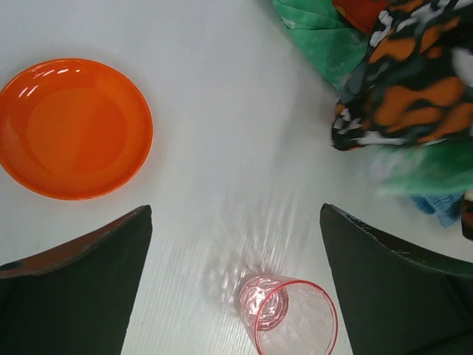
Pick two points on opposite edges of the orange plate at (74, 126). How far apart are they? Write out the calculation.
Actual span ≈ 15.2 cm
Edge pixels: (76, 58), (76, 200)
Span in the image = 200 - 58 = 142 px
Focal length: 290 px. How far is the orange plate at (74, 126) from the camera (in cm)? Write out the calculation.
Distance = focal length · actual span / span in the image = 290 · 15.2 / 142 = 31.0 cm
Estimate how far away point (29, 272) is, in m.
0.071
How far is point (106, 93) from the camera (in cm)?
32.1
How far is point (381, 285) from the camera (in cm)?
8.6
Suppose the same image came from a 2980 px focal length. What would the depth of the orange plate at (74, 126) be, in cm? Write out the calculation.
Distance = focal length · actual span / span in the image = 2980 · 15.2 / 142 = 319.0 cm
